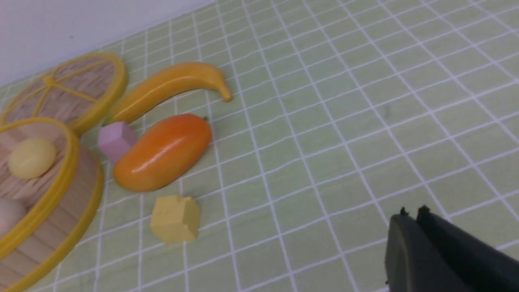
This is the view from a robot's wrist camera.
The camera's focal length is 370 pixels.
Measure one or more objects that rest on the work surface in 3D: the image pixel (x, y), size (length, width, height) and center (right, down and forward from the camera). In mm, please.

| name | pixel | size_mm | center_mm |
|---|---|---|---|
| yellow cube | [176, 218] | [38, 35, 35] | [-84, 77, 381] |

